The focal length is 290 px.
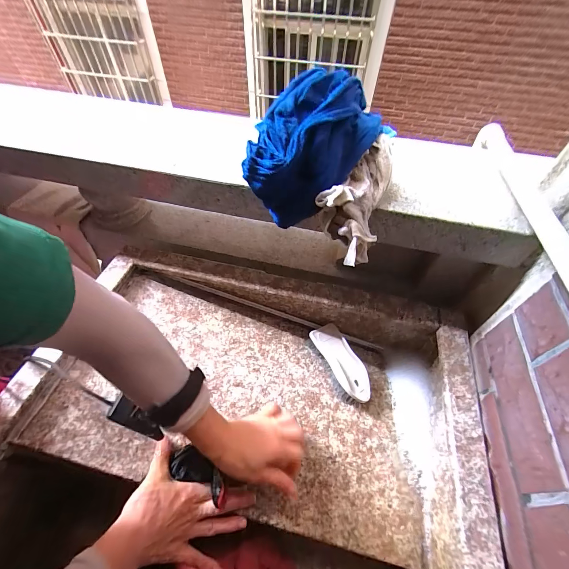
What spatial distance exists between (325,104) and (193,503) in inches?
18.85

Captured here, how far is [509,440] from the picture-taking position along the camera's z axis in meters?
0.313

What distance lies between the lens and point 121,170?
41.0cm

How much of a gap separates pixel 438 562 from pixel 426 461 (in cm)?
11.5

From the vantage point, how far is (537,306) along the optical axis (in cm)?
31.6

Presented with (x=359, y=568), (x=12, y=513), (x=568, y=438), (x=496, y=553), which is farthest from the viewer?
(x=359, y=568)

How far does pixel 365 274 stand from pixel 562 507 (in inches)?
13.71

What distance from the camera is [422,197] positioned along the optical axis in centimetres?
53.2

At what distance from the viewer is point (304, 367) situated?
19.66 inches

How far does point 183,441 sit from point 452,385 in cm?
37.7

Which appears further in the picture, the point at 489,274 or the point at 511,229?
the point at 489,274

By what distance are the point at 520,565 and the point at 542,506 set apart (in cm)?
6.5

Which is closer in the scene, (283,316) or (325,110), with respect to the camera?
(325,110)

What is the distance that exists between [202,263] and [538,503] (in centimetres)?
51.5

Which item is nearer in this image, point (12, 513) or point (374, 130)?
point (374, 130)

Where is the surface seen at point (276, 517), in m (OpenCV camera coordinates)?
(-0.011, 0.304, 0.376)

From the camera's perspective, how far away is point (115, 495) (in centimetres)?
41.9

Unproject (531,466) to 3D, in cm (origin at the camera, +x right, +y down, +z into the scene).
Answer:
(24.0, 17.7, 28.0)

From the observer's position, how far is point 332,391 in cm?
48.6

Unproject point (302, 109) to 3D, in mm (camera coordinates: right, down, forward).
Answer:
(19, -183, 302)

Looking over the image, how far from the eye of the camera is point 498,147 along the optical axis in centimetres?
44.5

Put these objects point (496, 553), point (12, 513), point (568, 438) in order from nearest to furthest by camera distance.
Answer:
point (568, 438), point (496, 553), point (12, 513)

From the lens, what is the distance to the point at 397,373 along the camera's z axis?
519 mm
